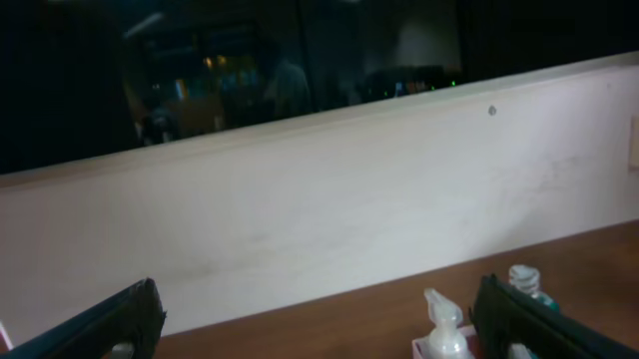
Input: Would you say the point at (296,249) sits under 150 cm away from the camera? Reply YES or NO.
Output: YES
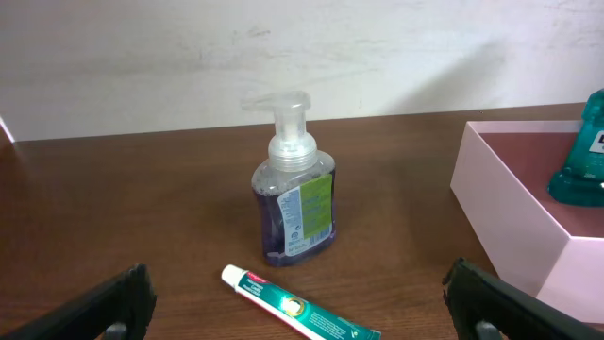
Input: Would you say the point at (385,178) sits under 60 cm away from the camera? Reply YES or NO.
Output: YES
